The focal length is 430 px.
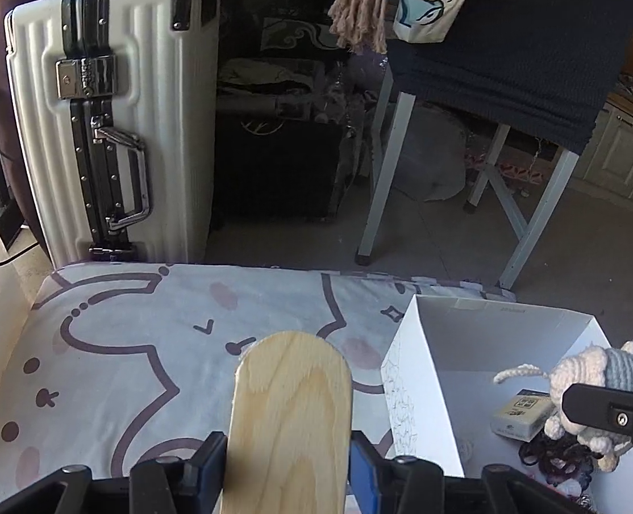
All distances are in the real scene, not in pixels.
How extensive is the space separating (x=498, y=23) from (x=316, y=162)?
0.475 metres

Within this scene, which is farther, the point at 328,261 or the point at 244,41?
the point at 244,41

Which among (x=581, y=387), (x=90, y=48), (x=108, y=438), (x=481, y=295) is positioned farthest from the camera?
(x=481, y=295)

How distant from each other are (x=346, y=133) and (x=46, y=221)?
606mm

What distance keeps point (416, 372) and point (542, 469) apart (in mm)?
209

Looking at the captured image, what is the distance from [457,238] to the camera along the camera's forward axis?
1.070m

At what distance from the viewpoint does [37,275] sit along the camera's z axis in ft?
1.925

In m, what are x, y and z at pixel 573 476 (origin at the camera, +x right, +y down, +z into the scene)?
(0.288, 0.220, 0.354)

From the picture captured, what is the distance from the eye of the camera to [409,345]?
38.8 cm

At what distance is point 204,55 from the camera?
524mm

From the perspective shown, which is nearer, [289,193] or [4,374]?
[4,374]

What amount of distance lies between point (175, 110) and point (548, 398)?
21.11 inches

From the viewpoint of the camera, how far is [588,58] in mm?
553

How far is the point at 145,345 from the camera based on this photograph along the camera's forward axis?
0.442 meters

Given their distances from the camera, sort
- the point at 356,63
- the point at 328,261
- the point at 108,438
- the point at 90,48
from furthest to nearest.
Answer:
1. the point at 356,63
2. the point at 328,261
3. the point at 90,48
4. the point at 108,438

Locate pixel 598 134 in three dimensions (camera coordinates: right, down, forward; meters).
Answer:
(1.176, -0.579, 1.448)

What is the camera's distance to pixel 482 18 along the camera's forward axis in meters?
0.547

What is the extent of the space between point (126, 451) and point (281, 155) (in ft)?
2.188

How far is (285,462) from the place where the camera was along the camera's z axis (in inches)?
4.93

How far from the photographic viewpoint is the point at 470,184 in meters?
1.261

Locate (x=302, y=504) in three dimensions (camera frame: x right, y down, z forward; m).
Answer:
(-0.004, 0.079, 0.119)

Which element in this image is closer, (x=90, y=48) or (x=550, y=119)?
(x=90, y=48)

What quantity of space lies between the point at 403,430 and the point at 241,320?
0.742ft
